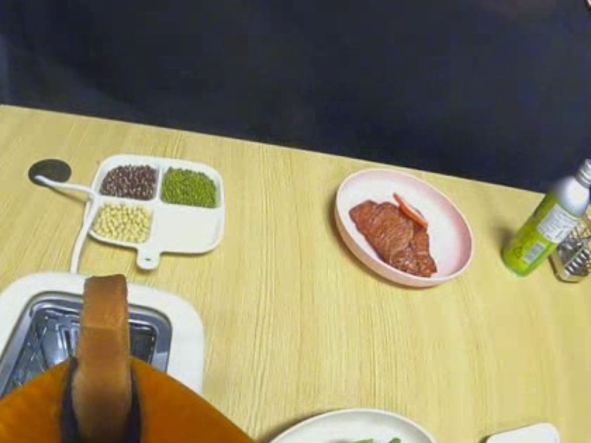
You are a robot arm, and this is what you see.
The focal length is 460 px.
Find the depth of the toaster at x=175, y=325. [cm]
23.6cm.
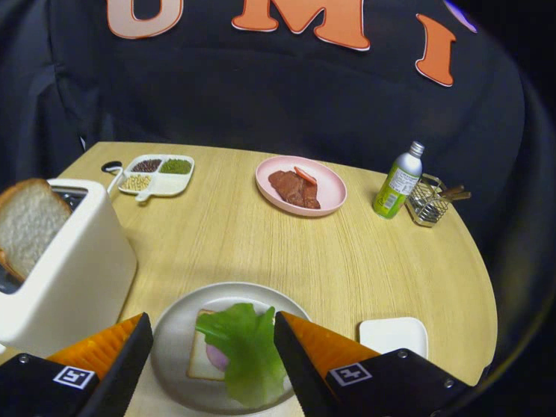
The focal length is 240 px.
Find the depth of the bottle at x=400, y=181. [cm]
47.0cm.
